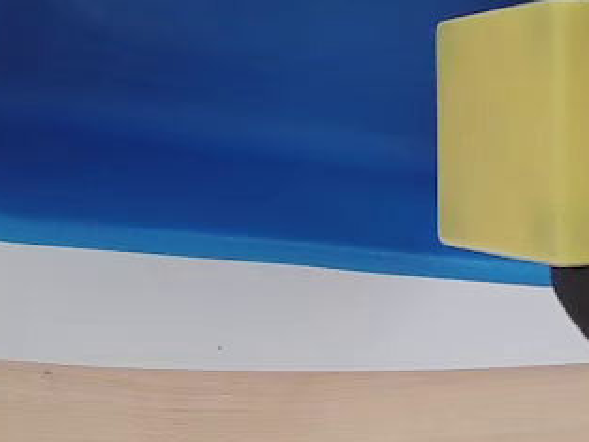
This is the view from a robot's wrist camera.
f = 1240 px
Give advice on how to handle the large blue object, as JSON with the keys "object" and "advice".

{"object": "large smooth blue object", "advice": "Approach slowly and find a clear edge before gripping, since its smooth surface may be slippery."}

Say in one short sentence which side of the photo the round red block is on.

There is no round red block, but a boxy yellow one is on the right side.

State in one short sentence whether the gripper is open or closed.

The photo doesn't show enough of the gripper to tell whether it is open or closed.

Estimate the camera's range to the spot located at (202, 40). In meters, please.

0.235

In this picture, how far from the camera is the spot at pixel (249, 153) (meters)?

0.244

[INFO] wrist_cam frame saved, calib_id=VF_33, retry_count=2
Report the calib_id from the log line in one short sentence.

The calib_id is VF_33.

